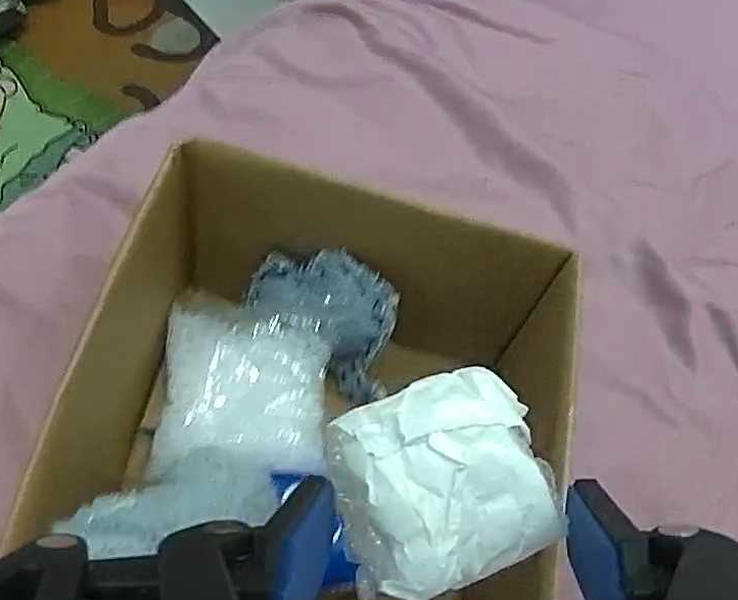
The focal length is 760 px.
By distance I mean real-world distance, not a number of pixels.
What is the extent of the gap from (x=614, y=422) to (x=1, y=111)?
881 millimetres

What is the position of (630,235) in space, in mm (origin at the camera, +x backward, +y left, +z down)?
(-377, -134, -34)

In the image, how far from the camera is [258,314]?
0.288 meters

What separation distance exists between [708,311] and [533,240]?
0.521 feet

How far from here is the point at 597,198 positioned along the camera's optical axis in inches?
15.20

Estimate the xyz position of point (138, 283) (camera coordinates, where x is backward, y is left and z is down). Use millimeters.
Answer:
(-252, 79, -6)

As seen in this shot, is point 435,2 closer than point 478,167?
No

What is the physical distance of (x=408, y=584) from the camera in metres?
0.140

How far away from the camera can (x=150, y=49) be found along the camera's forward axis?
3.325ft

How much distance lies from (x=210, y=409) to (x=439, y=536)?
0.142 metres

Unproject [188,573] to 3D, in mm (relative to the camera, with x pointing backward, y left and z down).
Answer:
(-88, 23, 33)

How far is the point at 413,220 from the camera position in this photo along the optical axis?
0.878 feet

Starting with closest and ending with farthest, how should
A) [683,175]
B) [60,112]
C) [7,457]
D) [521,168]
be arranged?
1. [7,457]
2. [521,168]
3. [683,175]
4. [60,112]

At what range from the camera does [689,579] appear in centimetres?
8.2

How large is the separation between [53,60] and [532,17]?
2.467 feet

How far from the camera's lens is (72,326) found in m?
0.302

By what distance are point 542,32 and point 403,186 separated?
177 millimetres

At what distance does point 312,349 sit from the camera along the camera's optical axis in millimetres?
282

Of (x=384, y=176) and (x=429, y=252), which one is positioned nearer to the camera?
(x=429, y=252)

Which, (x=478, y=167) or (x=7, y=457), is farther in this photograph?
(x=478, y=167)

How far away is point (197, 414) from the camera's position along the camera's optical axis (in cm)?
26.4

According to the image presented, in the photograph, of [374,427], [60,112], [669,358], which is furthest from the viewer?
[60,112]

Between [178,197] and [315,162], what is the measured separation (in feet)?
0.382
